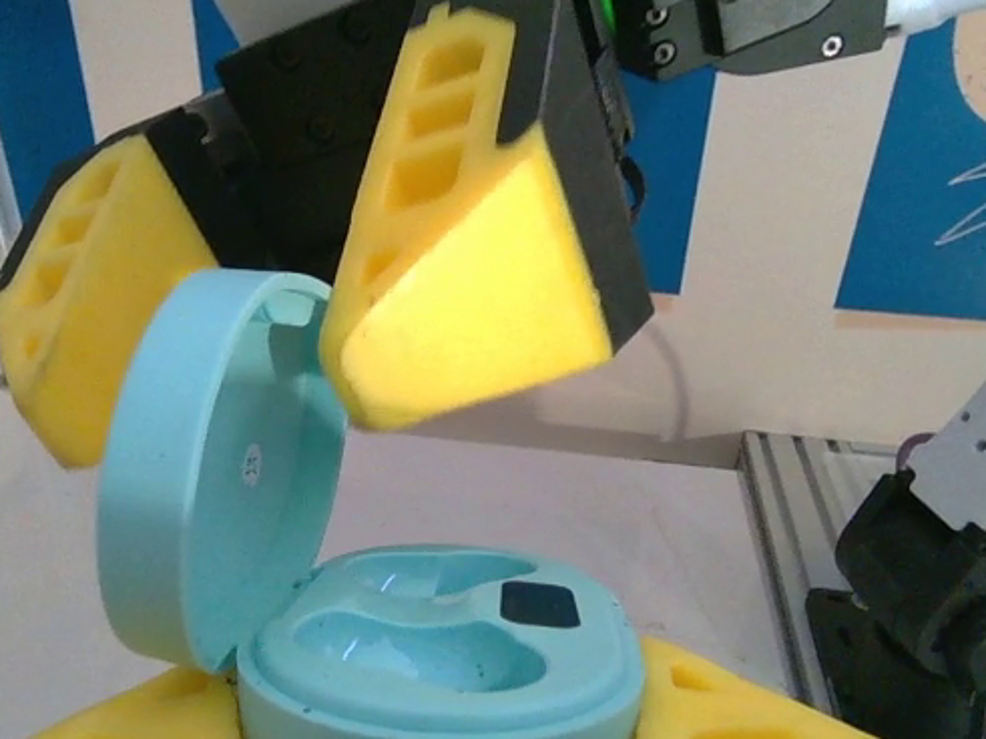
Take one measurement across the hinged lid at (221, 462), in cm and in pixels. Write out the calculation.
True size: about 3.5 cm
Opposite edges: (182, 663), (260, 271)
Size in the image = sqrt((260 - 182)^2 + (663 - 271)^2) = 400 px
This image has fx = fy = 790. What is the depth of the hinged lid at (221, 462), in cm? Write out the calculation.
Depth = focal length * true size / size in the image = 790 * 3.5 / 400 = 6.9 cm
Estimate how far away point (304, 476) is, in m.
0.093
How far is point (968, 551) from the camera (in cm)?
34.3
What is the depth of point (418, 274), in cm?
9.1
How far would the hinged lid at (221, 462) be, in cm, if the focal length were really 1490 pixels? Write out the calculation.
Depth = focal length * true size / size in the image = 1490 * 3.5 / 400 = 13.0 cm
